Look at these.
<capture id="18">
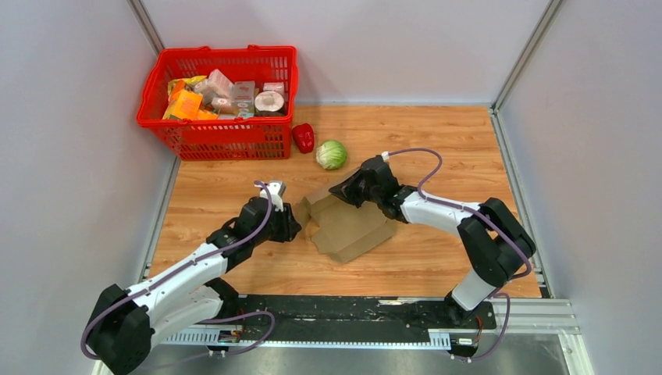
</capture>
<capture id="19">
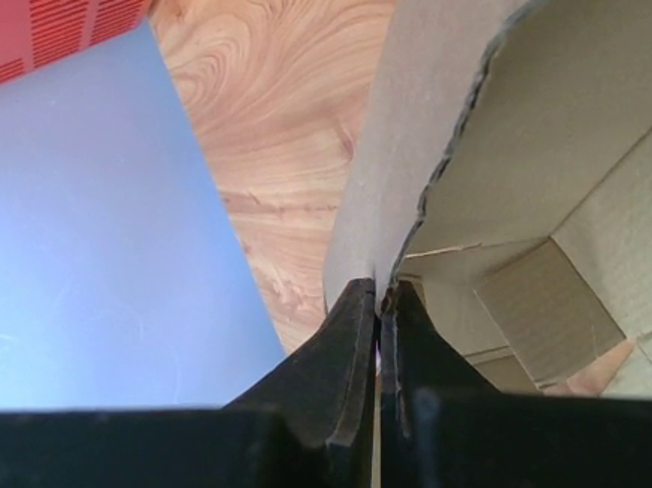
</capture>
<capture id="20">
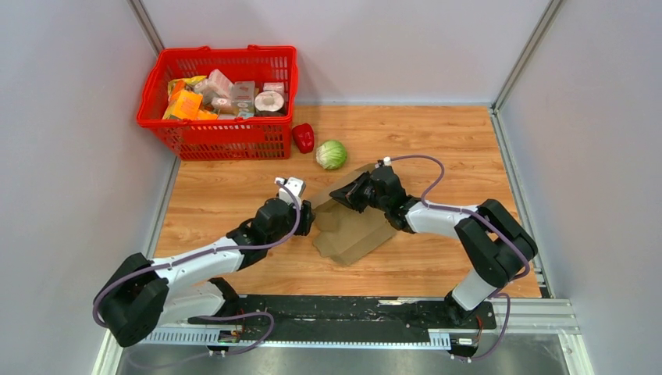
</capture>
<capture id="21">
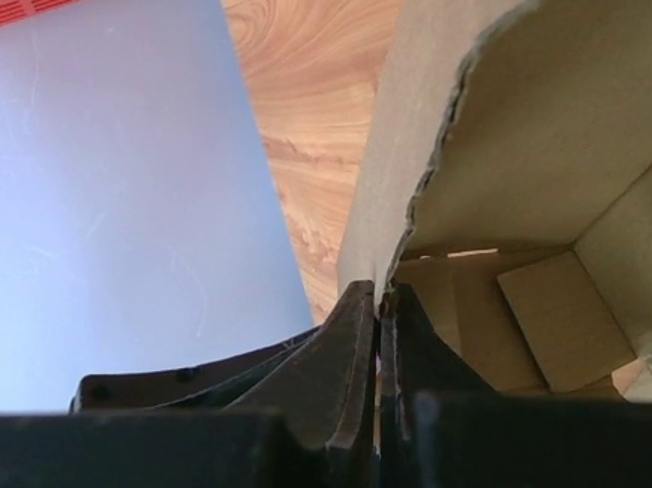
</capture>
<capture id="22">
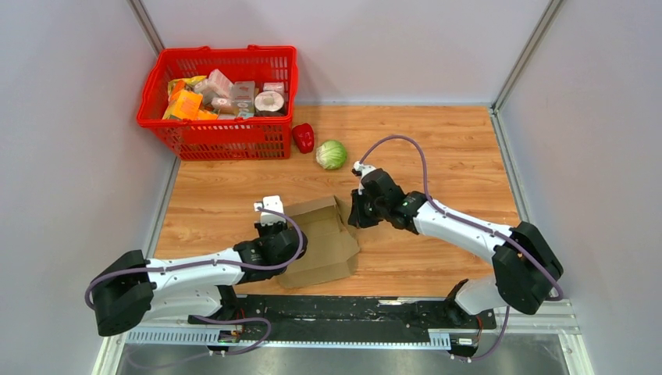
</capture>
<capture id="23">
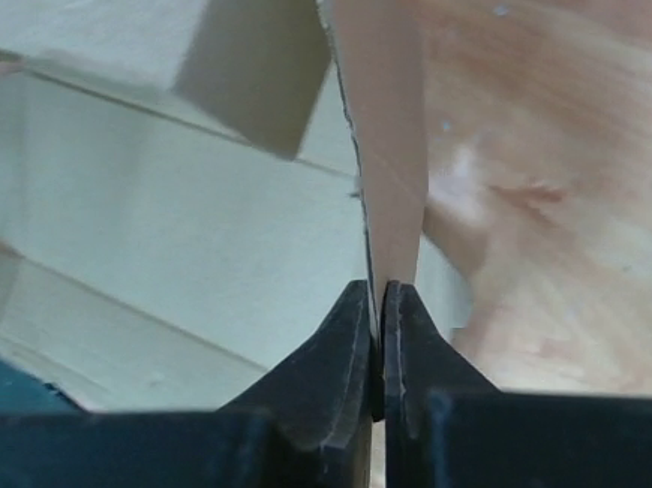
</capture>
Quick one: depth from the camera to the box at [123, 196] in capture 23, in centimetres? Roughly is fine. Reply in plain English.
Approximately 28 centimetres.

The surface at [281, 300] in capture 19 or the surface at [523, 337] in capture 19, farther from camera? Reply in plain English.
The surface at [281, 300] in capture 19, by depth.

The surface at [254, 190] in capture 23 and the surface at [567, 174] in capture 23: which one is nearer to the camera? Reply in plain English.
The surface at [567, 174] in capture 23 is in front.

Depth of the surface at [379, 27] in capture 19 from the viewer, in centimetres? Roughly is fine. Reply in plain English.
Roughly 28 centimetres.

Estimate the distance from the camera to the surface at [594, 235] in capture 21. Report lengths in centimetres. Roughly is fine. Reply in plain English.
It's about 22 centimetres away.

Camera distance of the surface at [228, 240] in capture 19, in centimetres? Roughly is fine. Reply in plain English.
Somewhere near 71 centimetres.

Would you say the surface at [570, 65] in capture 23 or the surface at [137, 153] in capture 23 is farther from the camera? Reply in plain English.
The more distant is the surface at [137, 153] in capture 23.

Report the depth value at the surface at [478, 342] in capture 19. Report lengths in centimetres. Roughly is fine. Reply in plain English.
It's about 22 centimetres away.

